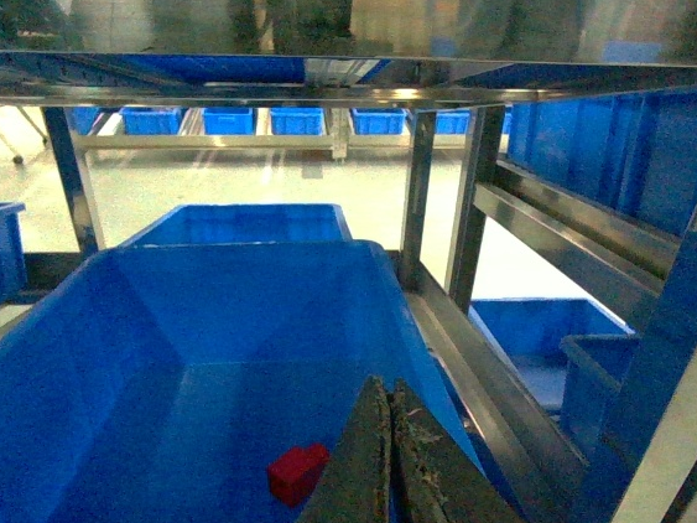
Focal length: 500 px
**How much distance separates the camera from point (29, 273)?
[A] 103 centimetres
[B] 49 centimetres
[C] 217 centimetres
[D] 457 centimetres**
A

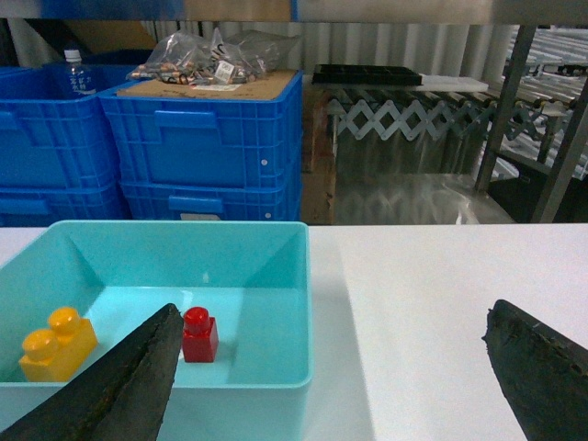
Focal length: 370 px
**How much distance separates the camera from point (297, 130)?
[A] 43 centimetres
[B] 86 centimetres**
B

